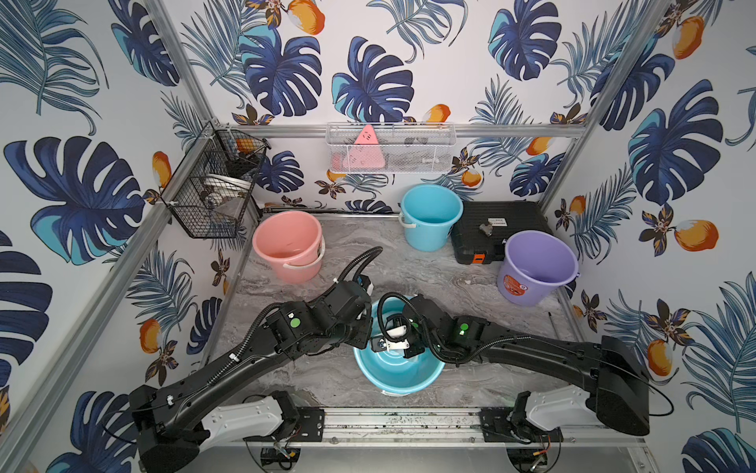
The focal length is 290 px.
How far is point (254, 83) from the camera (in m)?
0.85
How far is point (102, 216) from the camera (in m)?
0.58
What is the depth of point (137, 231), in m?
0.66
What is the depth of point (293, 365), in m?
0.86
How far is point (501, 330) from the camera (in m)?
0.54
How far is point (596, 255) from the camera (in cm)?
91.8
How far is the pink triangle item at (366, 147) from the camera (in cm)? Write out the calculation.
Actual size ≈ 13.3 cm
Edges: (366, 125), (366, 169)
Apparent size = 169 - 125 = 44 px
Depth = focal length × actual size / apparent size = 290 × 13.3 / 44 = 87.7 cm
